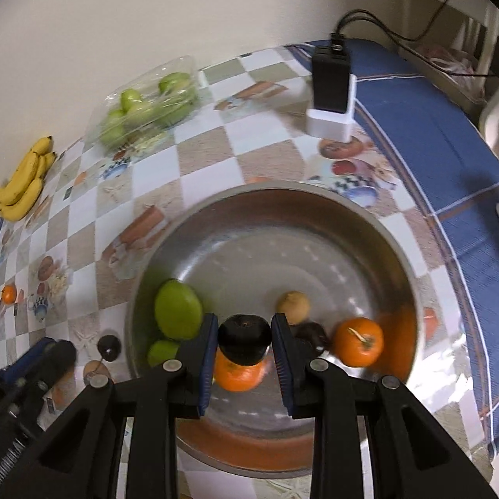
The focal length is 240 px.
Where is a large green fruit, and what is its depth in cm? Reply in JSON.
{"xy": [178, 312], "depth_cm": 18.0}
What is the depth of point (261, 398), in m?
0.173
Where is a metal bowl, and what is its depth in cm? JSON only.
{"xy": [254, 243], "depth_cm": 21.2}
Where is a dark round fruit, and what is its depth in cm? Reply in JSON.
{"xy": [244, 336], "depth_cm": 11.3}
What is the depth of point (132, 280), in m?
0.236
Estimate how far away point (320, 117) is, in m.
0.208
